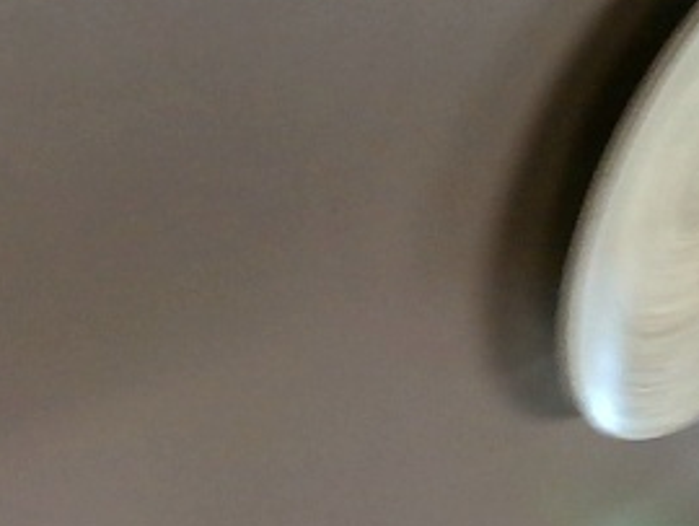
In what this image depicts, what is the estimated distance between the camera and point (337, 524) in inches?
20.66

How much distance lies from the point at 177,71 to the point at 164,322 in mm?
97

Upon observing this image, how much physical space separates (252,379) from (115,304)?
89mm

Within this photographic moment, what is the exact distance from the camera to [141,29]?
328 mm

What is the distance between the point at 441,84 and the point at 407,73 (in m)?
0.02

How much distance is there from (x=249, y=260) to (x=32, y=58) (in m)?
0.13

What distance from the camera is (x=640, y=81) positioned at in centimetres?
54.3

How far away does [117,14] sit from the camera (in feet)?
1.05

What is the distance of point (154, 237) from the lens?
0.36 meters

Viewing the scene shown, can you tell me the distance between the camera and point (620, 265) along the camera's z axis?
1.799ft

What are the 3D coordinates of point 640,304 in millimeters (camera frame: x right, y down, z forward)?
(162, 25, 600)

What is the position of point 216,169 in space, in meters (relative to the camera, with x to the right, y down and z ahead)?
(-0.050, -0.034, 0.372)

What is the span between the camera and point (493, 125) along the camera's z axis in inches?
18.72

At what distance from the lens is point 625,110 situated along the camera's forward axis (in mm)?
545

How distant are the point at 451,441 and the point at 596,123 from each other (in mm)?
183

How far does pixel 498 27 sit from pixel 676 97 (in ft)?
0.35

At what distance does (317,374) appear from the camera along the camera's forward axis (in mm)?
461

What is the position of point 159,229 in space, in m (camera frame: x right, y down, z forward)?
(-0.069, -0.012, 0.364)
